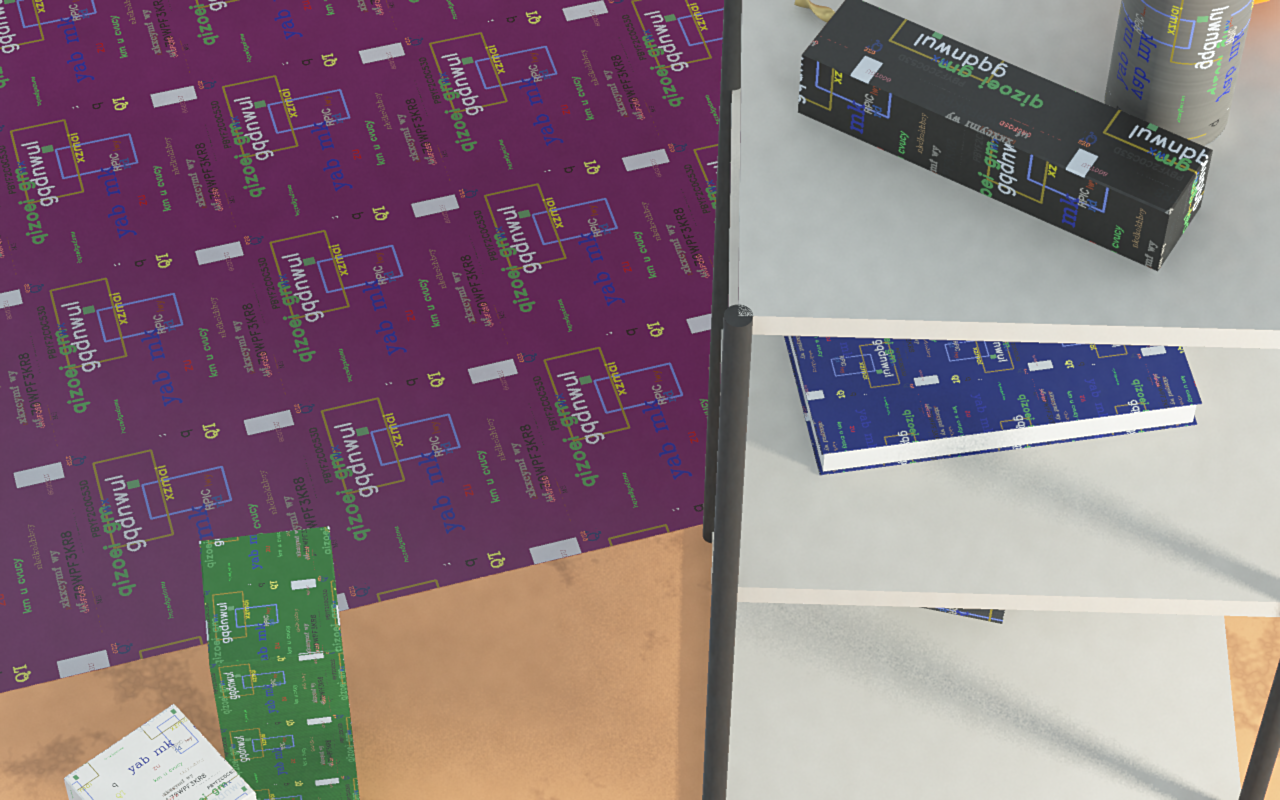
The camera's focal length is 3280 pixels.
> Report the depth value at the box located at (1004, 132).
~1.35 m.
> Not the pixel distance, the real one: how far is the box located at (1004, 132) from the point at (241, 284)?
~1.72 m.
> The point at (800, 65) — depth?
~1.42 m.
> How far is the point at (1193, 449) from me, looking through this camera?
~1.54 m.
